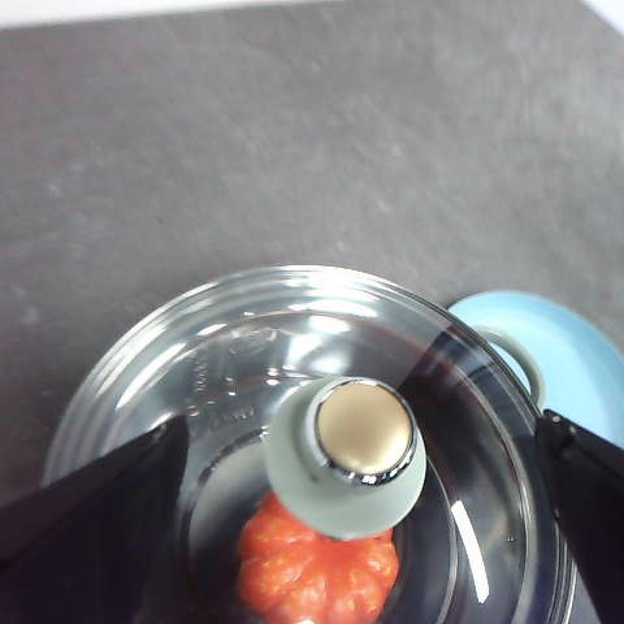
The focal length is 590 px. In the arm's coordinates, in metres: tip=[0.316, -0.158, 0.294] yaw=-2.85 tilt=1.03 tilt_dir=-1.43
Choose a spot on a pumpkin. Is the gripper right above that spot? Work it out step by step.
Pumpkin: pixel (316, 572)
Spot straight below the gripper: (282, 592)
Error right in the picture ≈ 0.014 m
Error up in the picture ≈ 0.008 m
Picture right, in the arm's axes = (cos(yaw), sin(yaw)) = (cos(-2.85), sin(-2.85)) = (-0.958, -0.287)
Picture up, in the arm's axes = (-sin(yaw), cos(yaw)) = (0.287, -0.958)
Move = error right × picture right + error up × picture up = 0.014 × (-0.958, -0.287) + 0.008 × (0.287, -0.958) = (-0.011, -0.012) m
Goal = tip + move = (0.316, -0.158) + (-0.011, -0.012) = (0.305, -0.170) m
Length of the move = √((-0.011)² + (-0.012)²) = 0.016 m
Lined up (within 0.02 m)? 0.016 < 0.02, so yes
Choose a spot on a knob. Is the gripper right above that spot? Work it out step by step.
Knob: pixel (347, 455)
Spot straight below the gripper: (282, 592)
Error right in the picture ≈ 0.014 m
Error up in the picture ≈ 0.032 m
Picture right, in the arm's axes = (cos(yaw), sin(yaw)) = (cos(-2.85), sin(-2.85)) = (-0.958, -0.287)
Picture up, in the arm's axes = (-sin(yaw), cos(yaw)) = (0.287, -0.958)
Move = error right × picture right + error up × picture up = 0.014 × (-0.958, -0.287) + 0.032 × (0.287, -0.958) = (-0.004, -0.035) m
Goal = tip + move = (0.316, -0.158) + (-0.004, -0.035) = (0.312, -0.193) m
Length of the move = √((-0.004)² + (-0.035)²) = 0.035 m
Lined up (within 0.02 m)? 0.035 ≥ 0.02, so no
